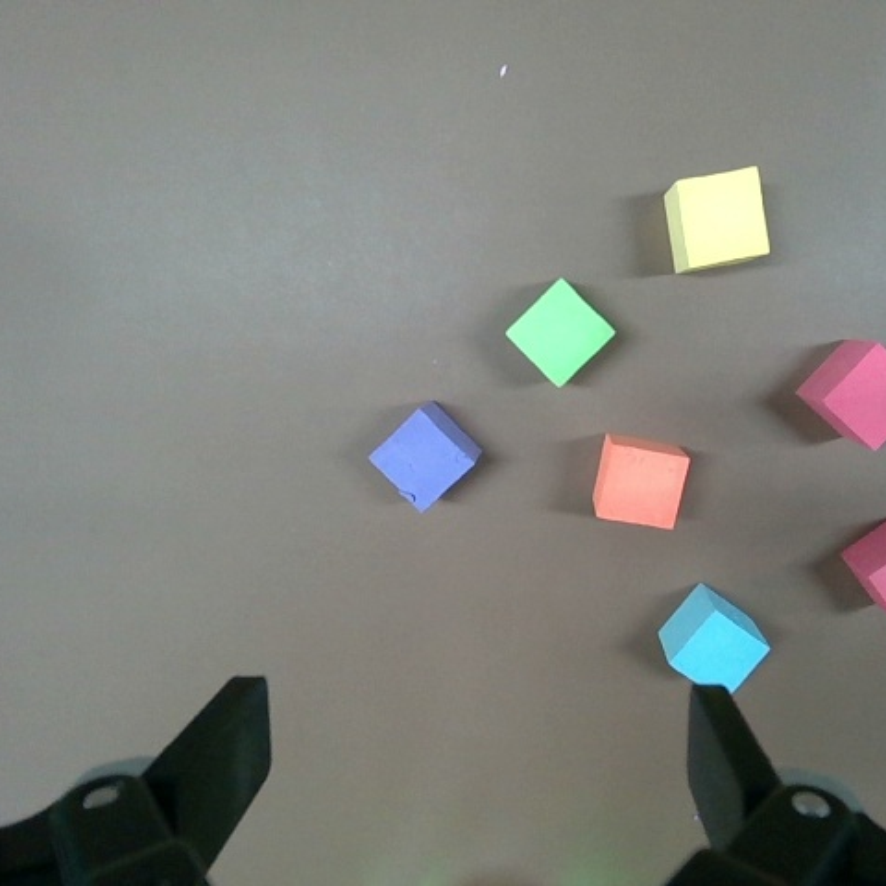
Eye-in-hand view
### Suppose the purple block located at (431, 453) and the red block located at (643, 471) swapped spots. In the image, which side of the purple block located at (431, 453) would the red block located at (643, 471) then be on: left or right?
Left

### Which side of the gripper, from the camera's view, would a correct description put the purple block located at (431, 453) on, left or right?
Left

